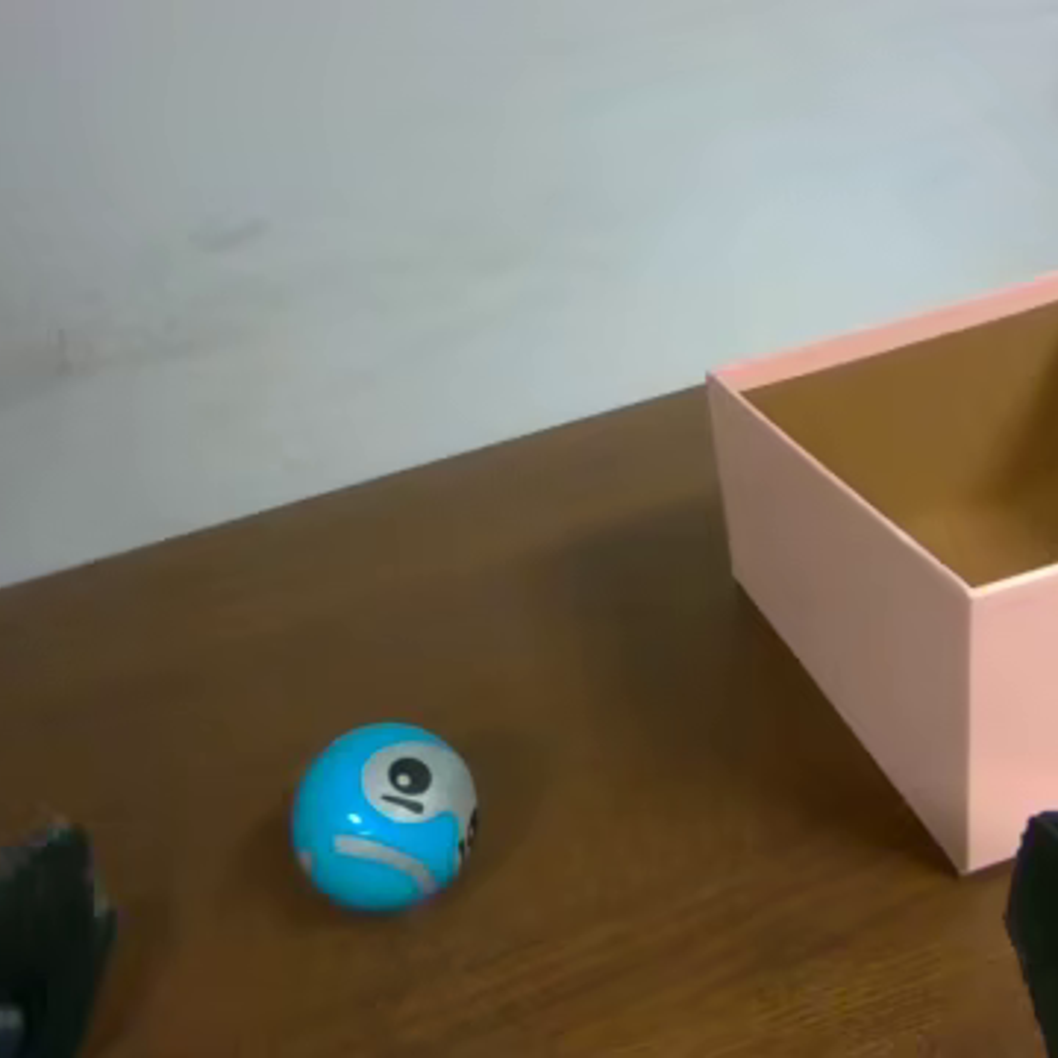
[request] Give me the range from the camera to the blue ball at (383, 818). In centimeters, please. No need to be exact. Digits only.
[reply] 29
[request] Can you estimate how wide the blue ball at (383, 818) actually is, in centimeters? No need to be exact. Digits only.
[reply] 6
